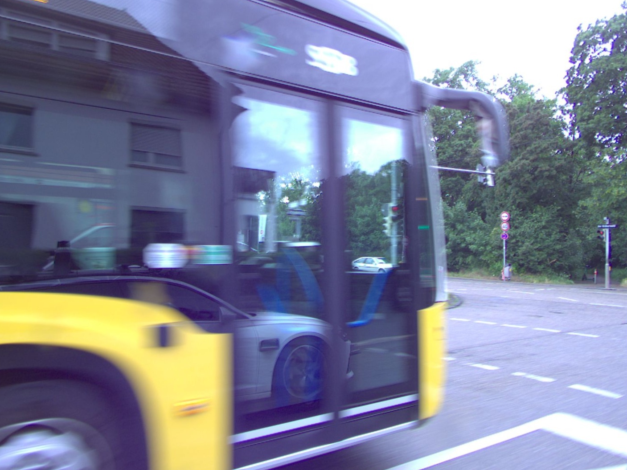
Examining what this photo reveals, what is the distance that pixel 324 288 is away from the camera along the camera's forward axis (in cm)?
249

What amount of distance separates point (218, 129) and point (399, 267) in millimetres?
2399

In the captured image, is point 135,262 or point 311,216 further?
point 311,216

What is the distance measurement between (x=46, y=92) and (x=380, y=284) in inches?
82.6

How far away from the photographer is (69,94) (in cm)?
181

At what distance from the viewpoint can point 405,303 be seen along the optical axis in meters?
2.86

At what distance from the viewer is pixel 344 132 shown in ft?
11.0

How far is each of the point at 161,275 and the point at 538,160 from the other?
3748cm

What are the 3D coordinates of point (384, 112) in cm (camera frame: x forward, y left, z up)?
(299, -47, 78)

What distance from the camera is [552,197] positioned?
119 feet

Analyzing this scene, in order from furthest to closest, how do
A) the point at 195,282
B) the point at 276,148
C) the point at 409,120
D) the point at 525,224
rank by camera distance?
the point at 525,224 → the point at 276,148 → the point at 409,120 → the point at 195,282

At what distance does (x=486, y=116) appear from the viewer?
3.22 meters

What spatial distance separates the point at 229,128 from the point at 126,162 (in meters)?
1.09

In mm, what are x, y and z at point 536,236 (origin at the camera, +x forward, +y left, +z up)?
(33664, -16197, -123)

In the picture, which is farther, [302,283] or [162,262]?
[302,283]

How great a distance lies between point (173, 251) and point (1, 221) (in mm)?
711

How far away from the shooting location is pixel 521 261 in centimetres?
3402

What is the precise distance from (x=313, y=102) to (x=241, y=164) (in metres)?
2.21

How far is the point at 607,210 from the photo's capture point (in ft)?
96.0

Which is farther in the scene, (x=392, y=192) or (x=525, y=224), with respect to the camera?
(x=525, y=224)

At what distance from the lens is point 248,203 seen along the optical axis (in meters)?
4.95

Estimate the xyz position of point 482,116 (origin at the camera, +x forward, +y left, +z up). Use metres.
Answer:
(3.19, -1.17, 0.79)

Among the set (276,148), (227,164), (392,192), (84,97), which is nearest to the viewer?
(84,97)
